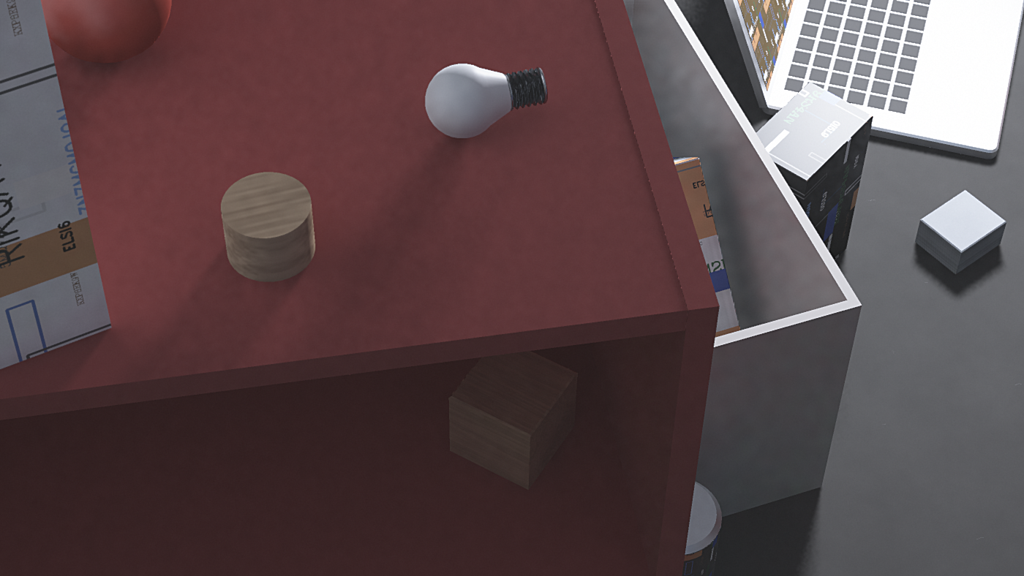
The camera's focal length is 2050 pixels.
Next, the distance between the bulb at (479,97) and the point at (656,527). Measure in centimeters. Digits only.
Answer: 23.4
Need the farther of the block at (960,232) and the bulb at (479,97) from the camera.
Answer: block
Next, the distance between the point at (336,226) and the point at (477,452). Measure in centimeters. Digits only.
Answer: 21.5
